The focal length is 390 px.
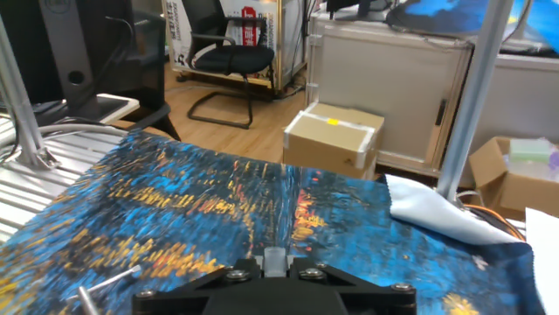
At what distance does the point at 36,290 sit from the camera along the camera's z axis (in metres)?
0.550

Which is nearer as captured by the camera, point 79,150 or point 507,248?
point 507,248

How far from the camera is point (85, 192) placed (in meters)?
0.741

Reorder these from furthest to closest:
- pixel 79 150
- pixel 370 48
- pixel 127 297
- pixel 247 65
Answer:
pixel 247 65, pixel 370 48, pixel 79 150, pixel 127 297

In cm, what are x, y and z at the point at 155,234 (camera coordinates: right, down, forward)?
(-20.9, 13.2, 65.1)

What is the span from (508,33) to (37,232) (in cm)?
184.9

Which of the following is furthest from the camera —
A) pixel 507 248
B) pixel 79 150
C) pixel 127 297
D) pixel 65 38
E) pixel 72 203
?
pixel 65 38

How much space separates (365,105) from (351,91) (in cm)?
10.4

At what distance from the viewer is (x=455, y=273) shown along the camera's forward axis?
1.947ft

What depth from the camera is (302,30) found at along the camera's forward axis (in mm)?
3289

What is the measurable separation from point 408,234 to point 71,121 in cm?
81.3

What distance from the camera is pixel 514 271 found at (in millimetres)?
583

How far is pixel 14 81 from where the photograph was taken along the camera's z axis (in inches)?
28.50

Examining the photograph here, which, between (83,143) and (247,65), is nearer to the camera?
(83,143)

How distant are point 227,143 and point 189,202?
5.926 ft

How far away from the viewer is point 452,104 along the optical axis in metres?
1.881

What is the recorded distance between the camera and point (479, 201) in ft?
5.791

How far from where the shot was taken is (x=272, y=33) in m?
2.885

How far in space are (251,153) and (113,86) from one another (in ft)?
4.147

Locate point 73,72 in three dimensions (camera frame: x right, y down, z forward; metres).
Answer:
(-0.563, -0.220, 1.073)

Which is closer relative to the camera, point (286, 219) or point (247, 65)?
point (286, 219)

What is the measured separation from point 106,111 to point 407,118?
1429mm

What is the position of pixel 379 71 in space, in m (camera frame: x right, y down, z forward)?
(0.483, -0.408, 1.958)
